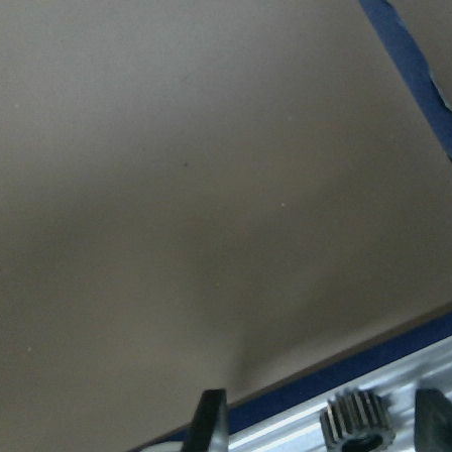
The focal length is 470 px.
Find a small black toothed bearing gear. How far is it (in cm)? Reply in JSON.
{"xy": [356, 419], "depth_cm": 14.0}
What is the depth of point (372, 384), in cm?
14.9
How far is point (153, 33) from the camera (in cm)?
20.3
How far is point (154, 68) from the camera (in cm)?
20.0
